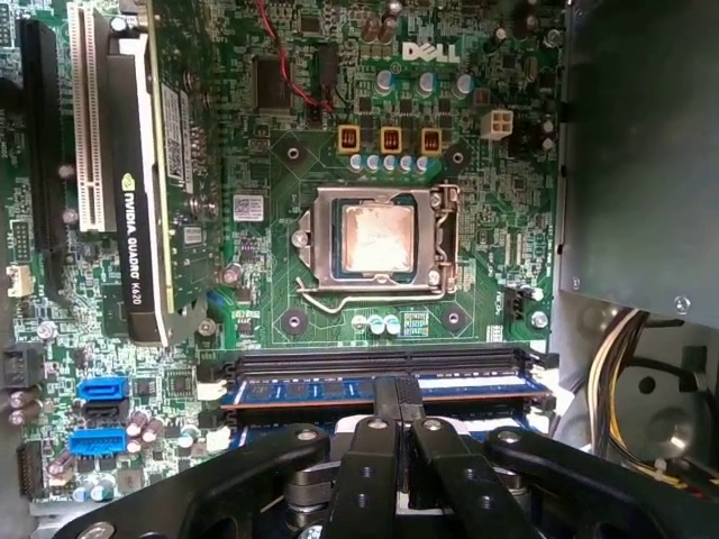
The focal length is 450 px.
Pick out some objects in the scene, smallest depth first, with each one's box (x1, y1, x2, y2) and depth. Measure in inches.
grey metal box: [561, 0, 719, 328], 6.7 in
blue RAM module: [221, 374, 548, 408], 7.3 in
blue RAM module: [231, 418, 529, 448], 7.3 in
blue RAM module: [78, 376, 129, 401], 7.5 in
blue RAM module: [67, 428, 127, 457], 7.6 in
green computer motherboard: [0, 0, 564, 501], 7.8 in

